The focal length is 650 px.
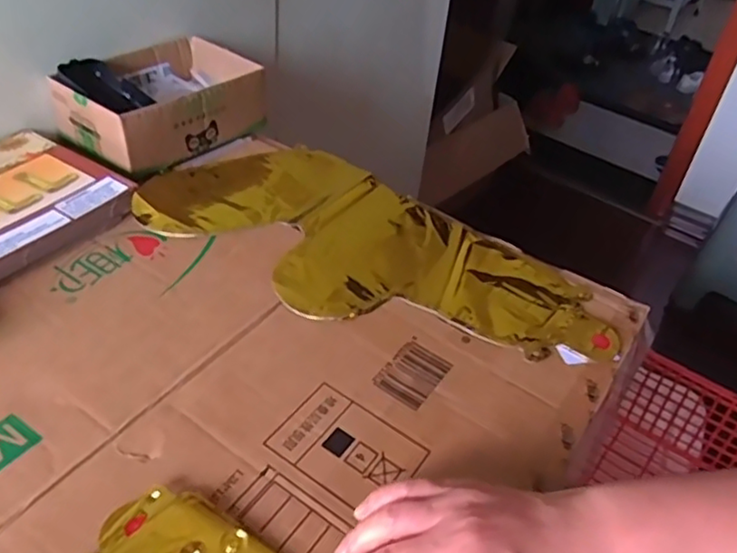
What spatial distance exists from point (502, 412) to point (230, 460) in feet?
0.634

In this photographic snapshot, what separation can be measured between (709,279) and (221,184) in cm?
162.6

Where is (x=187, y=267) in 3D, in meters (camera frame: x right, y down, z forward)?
(-0.155, -0.008, 0.557)

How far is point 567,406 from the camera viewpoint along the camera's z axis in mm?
478

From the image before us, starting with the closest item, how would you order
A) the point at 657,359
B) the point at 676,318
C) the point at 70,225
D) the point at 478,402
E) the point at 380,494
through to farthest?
the point at 380,494
the point at 478,402
the point at 70,225
the point at 657,359
the point at 676,318

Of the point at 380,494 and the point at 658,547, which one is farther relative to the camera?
the point at 380,494

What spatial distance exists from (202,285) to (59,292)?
11.0 cm

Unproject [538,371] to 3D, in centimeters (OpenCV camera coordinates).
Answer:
(13.2, 7.3, 50.0)

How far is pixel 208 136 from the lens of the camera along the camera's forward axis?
693 mm

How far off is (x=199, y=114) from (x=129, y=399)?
0.335 meters

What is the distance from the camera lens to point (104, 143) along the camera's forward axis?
63.9 centimetres

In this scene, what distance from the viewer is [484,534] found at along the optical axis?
327 millimetres

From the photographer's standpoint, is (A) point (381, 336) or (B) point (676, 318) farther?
(B) point (676, 318)

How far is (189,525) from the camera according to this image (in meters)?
0.373

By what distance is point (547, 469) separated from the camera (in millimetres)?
442

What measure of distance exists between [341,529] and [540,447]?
0.500ft

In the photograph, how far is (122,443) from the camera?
416 mm

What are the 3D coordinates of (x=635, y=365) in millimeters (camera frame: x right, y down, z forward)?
(388, 130, 939)

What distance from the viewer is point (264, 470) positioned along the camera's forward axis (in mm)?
414

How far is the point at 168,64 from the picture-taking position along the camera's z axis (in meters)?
0.749

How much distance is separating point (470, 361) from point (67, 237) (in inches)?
13.92

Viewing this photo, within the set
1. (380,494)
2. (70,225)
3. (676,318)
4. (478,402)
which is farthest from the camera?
(676,318)

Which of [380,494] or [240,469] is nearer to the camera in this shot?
[380,494]
